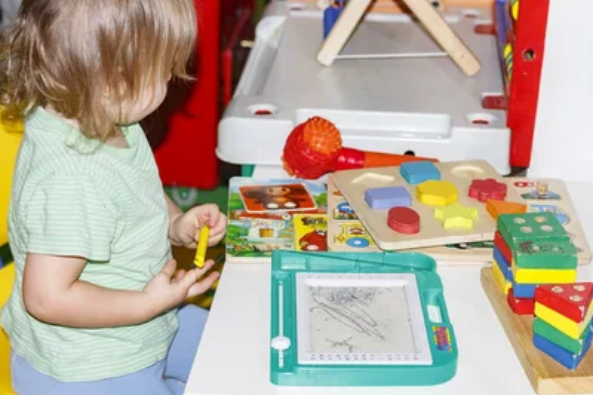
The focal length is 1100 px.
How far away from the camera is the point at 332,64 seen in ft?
5.37

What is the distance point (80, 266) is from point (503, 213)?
45cm

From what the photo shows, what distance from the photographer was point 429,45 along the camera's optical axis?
5.62ft

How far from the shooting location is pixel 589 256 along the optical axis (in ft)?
3.84

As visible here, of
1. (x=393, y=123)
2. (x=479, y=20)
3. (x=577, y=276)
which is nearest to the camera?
(x=577, y=276)

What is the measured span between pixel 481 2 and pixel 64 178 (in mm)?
1006

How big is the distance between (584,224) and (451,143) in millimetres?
236

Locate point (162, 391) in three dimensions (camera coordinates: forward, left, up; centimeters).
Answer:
(122, 15, -21)

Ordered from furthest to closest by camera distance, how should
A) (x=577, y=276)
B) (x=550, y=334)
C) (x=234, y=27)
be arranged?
(x=234, y=27)
(x=577, y=276)
(x=550, y=334)

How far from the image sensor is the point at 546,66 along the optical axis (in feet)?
4.37

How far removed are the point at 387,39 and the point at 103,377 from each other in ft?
2.59

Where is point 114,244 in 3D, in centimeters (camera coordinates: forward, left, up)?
(116, 19, -5)

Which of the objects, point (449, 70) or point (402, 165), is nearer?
point (402, 165)

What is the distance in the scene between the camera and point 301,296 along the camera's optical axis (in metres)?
1.09

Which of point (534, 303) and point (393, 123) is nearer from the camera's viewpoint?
point (534, 303)

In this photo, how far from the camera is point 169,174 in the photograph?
2154 mm

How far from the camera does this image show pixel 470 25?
1.79 metres

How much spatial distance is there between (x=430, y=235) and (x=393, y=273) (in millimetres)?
64

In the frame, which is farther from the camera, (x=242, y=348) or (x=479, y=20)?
(x=479, y=20)

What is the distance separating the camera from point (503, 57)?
1.57 metres

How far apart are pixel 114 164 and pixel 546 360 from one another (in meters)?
0.48

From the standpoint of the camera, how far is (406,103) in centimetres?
150

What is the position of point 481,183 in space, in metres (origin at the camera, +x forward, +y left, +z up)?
(1.24, -0.21, 0.02)
